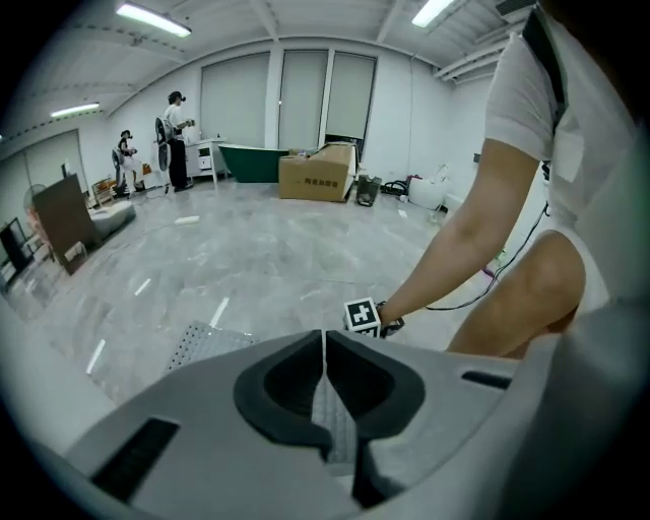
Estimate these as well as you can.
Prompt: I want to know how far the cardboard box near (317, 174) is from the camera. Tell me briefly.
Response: The cardboard box near (317, 174) lies at roughly 151 cm from the camera.

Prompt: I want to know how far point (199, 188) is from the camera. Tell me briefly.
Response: Point (199, 188) lies at roughly 205 cm from the camera.

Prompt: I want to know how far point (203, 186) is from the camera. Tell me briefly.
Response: Point (203, 186) lies at roughly 214 cm from the camera.

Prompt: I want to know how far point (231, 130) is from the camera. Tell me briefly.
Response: Point (231, 130) lies at roughly 229 cm from the camera.

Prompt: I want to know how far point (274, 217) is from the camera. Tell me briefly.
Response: Point (274, 217) lies at roughly 125 cm from the camera.

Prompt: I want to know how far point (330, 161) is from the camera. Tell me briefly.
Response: Point (330, 161) lies at roughly 143 cm from the camera.

